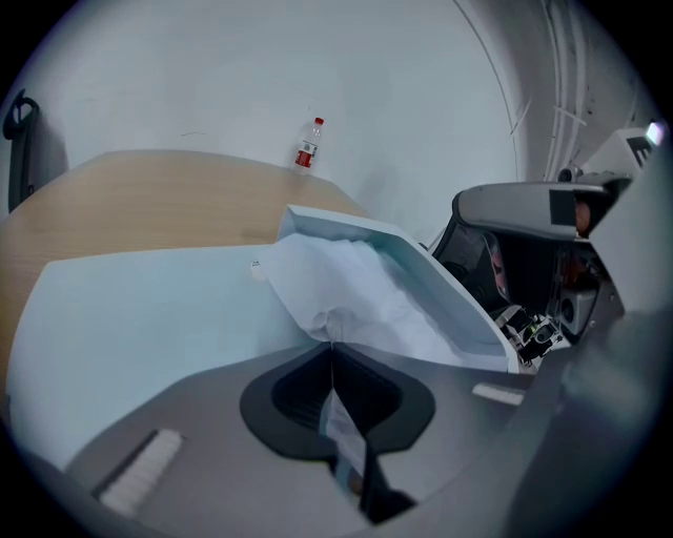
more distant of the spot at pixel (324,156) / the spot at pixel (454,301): spot at pixel (324,156)
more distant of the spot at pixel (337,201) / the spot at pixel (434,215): spot at pixel (434,215)
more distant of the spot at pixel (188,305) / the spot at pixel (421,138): spot at pixel (421,138)
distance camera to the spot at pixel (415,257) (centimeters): 23.6
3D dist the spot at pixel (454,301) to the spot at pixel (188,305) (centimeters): 30.1
